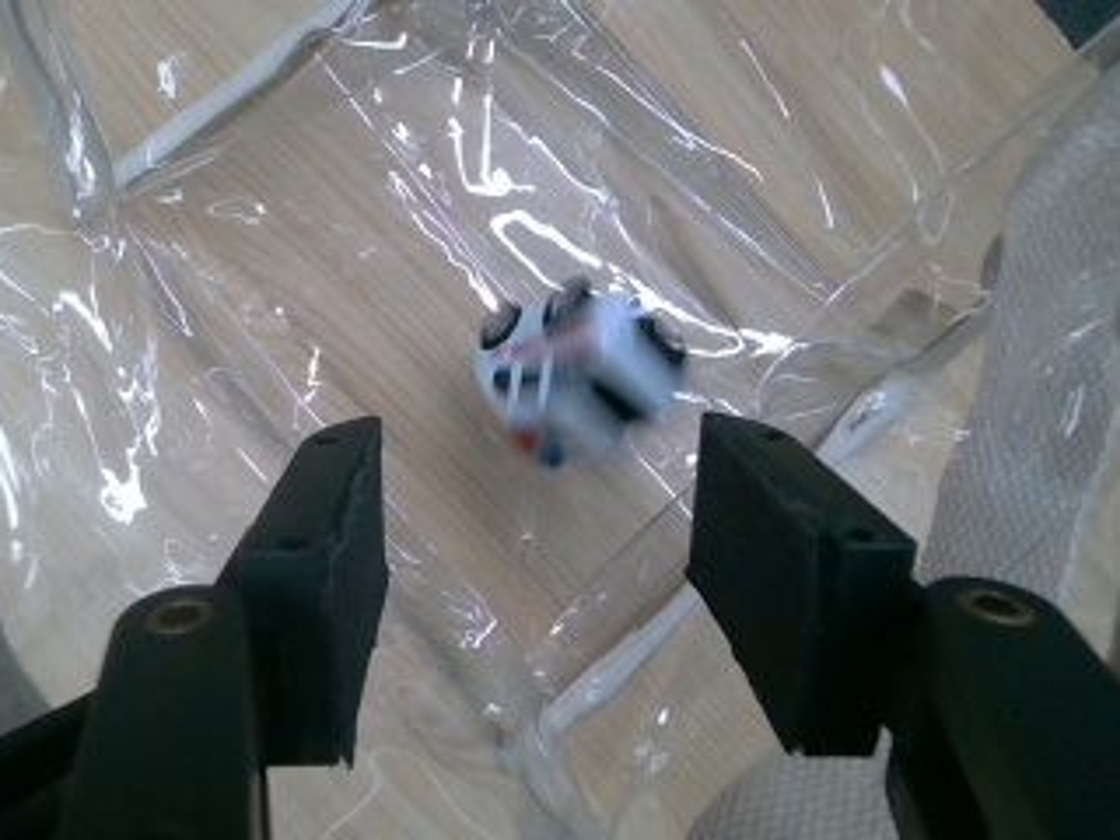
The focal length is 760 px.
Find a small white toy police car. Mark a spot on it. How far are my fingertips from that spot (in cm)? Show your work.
Where the fingertips would meet: pixel (537, 478), depth ~ 11.2 cm
Small white toy police car: pixel (579, 358), depth ~ 22.0 cm
Forward = object depth - fingertip depth = 22.0 - 11.2 = 10.8 cm
Right of the fingertips ~ 2.1 cm
Down from the fingertips ~ -2.7 cm
Total distance = sqrt(forward**2 + right**2 + down**2) = sqrt(10.8**2 + 2.1**2 + (-2.7)**2) = 11.3 cm
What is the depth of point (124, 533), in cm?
24.9
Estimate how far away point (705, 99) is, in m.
0.28
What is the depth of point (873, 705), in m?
0.07
